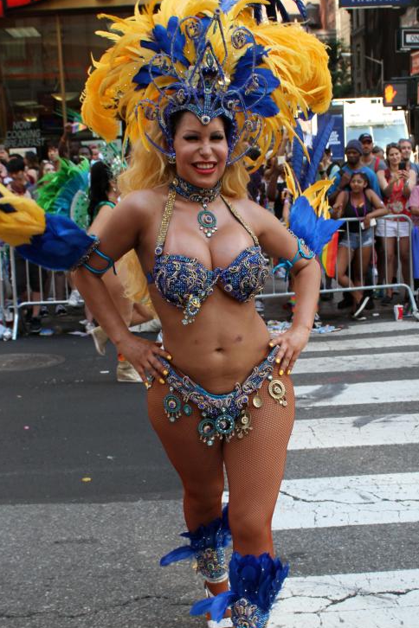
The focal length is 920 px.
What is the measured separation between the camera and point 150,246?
321 centimetres

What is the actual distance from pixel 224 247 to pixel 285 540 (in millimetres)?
1851

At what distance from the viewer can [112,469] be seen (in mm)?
5626

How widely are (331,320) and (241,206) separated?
7.78 metres

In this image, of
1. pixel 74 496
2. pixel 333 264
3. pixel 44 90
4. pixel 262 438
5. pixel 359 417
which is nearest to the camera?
pixel 262 438

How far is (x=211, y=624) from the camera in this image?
11.7ft

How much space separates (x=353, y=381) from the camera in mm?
7727

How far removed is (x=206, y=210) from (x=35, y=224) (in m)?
0.60

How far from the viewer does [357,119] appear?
23.2m

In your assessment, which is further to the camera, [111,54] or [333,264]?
[333,264]

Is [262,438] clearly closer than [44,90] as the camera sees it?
Yes

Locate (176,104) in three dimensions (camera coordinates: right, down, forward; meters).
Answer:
(-0.11, -0.71, 3.14)

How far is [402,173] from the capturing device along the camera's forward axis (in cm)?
1142

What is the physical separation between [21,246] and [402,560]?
2.21 metres

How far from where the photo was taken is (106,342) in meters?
8.85

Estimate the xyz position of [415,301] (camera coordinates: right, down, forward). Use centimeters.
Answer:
(250, -15, 1119)

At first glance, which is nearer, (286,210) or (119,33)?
(119,33)

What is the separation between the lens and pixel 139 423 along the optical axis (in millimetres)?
6660

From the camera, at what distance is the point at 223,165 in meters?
3.19

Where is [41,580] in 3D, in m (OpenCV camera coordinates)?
(-0.74, 1.19, 4.05)

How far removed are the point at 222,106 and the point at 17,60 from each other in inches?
720

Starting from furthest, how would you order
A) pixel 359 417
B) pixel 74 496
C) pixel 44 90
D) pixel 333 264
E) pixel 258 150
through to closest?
pixel 44 90 > pixel 333 264 > pixel 359 417 > pixel 74 496 > pixel 258 150

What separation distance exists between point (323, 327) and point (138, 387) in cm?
333
